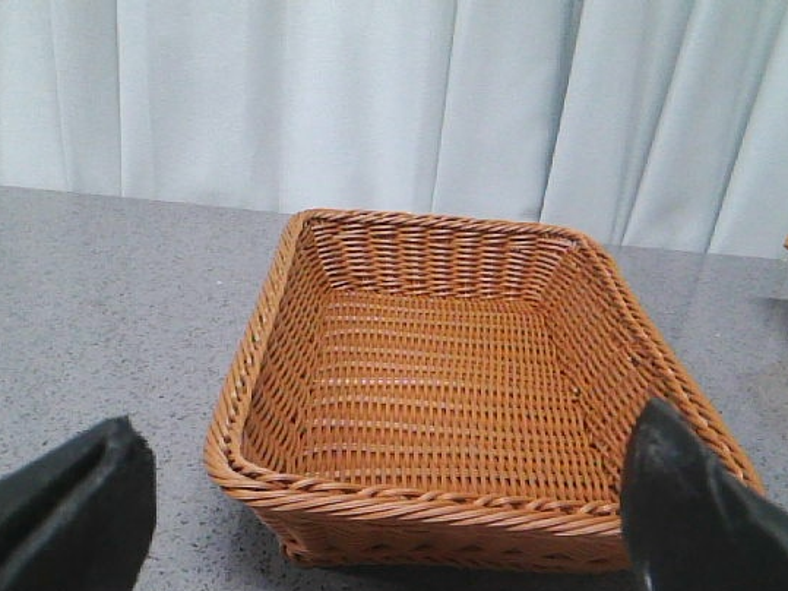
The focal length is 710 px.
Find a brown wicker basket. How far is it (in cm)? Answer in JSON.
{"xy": [440, 381], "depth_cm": 47.0}
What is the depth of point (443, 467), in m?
0.392
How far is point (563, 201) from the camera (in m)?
0.744
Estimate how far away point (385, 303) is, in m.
0.567
